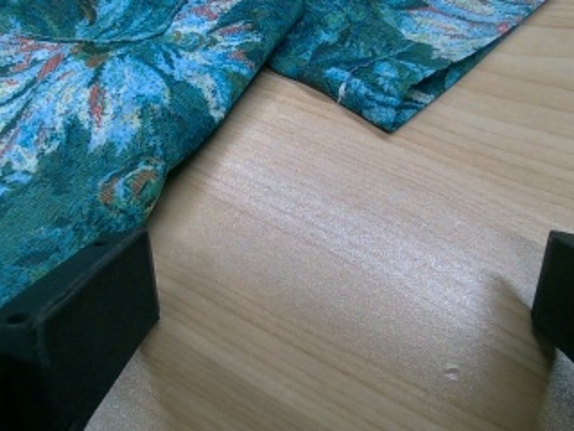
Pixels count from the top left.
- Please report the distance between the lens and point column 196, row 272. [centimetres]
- approximately 10.2 cm
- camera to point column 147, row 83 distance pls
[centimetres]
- approximately 11.4 cm
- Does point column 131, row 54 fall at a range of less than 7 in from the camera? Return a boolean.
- true
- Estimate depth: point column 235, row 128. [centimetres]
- approximately 12.3 cm
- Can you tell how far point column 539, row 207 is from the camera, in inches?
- approximately 4.1 in
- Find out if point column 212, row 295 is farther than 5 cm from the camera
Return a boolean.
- true
